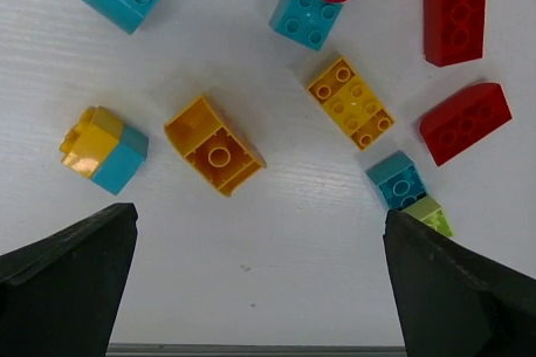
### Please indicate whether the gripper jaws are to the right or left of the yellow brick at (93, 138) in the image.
right

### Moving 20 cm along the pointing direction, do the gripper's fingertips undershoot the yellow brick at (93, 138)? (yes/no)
no

